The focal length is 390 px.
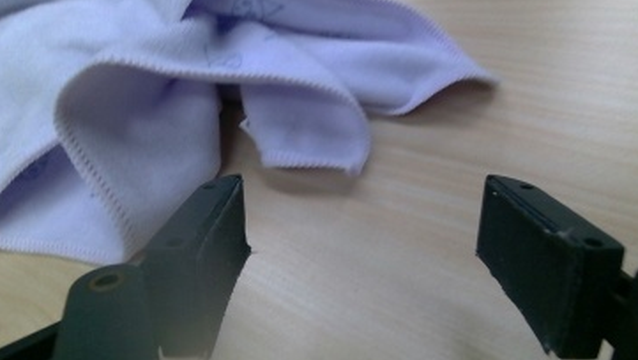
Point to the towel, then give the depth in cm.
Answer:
(131, 97), 17.7 cm

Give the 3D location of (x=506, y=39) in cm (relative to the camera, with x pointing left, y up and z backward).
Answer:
(-11.0, 8.3, -22.1)

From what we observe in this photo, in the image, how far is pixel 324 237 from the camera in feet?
0.554

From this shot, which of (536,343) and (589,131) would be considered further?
(589,131)

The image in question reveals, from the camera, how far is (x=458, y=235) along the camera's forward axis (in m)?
0.154

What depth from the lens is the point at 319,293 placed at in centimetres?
15.4

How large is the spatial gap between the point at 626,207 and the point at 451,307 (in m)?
0.082

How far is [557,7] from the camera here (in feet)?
0.750

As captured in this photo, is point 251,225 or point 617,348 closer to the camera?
point 617,348

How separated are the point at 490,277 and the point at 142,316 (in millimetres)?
126

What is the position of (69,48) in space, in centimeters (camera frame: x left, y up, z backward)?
(13.4, 7.1, -20.8)

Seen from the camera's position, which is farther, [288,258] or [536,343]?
[288,258]

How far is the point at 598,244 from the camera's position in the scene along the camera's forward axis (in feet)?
0.217

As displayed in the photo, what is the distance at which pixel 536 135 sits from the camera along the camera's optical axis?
0.178 m

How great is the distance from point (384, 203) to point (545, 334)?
101mm

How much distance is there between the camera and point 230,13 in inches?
8.32

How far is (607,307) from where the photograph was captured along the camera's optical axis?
0.066m

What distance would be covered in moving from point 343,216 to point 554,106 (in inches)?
4.62
